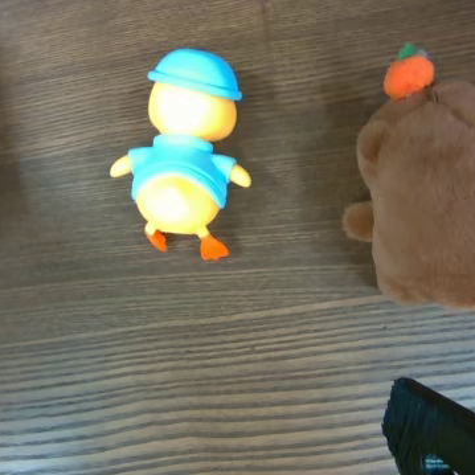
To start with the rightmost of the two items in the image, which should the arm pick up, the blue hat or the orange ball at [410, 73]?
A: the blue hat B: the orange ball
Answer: B: the orange ball
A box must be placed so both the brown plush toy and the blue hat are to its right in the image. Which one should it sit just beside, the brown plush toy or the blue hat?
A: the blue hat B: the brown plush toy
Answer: A: the blue hat
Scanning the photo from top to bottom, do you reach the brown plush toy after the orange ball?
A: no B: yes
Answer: B: yes
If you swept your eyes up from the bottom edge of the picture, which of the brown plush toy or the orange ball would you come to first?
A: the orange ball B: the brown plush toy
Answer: B: the brown plush toy
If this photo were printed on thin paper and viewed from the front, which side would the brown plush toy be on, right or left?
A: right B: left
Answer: A: right
